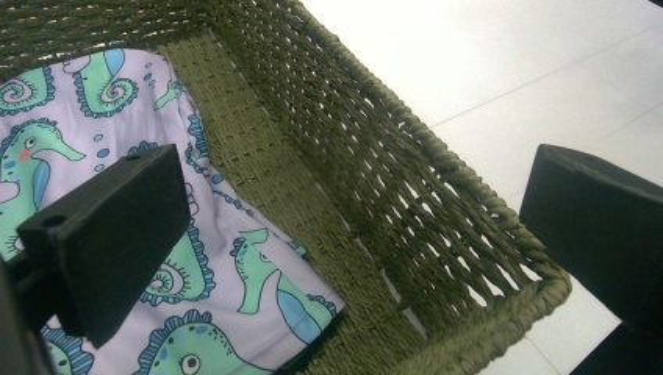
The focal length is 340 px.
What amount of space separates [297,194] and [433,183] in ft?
0.423

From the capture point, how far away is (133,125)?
0.244 m

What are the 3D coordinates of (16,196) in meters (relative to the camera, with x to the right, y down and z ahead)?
(-0.199, 0.005, 0.212)

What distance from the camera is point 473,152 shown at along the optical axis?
30.2cm

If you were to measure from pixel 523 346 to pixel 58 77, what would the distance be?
0.389m

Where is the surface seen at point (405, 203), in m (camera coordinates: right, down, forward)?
(0.037, 0.008, 0.172)

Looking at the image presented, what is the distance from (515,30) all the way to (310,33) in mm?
361

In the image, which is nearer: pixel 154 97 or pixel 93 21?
pixel 154 97

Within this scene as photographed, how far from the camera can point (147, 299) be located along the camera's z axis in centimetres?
17.3

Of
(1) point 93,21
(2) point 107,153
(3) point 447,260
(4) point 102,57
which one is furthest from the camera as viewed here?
(1) point 93,21

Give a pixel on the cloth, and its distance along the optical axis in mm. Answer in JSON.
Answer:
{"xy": [252, 258], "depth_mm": 205}

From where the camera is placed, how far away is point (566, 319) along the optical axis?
0.226 metres

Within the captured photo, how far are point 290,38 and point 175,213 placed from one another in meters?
0.162

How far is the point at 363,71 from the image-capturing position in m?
0.162

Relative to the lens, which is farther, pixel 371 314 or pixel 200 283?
pixel 371 314

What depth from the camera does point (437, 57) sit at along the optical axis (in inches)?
14.88

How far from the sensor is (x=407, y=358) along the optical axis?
196 millimetres

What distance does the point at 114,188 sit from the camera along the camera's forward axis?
6.4cm
